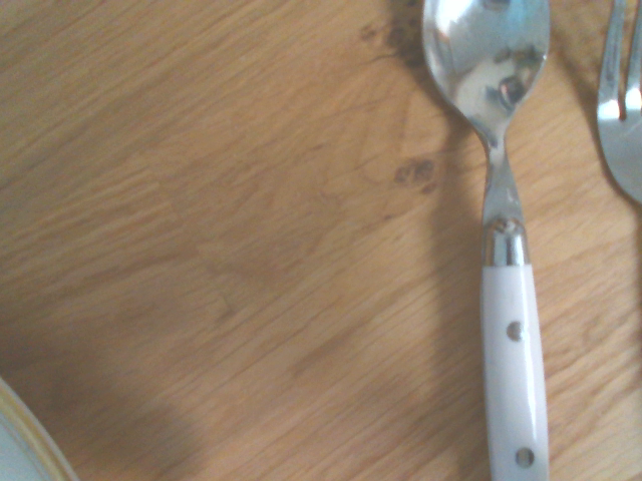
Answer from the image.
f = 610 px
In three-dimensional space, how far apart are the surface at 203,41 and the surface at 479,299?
10.5 centimetres
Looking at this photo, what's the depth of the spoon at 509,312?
16.2 centimetres
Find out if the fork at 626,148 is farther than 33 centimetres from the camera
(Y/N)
N
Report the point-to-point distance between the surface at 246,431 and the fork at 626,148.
13.5 centimetres
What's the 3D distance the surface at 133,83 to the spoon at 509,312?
12.0 centimetres
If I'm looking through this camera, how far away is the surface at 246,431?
17.2 centimetres
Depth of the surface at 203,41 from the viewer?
17.2 centimetres
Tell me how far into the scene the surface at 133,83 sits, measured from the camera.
17.1 centimetres
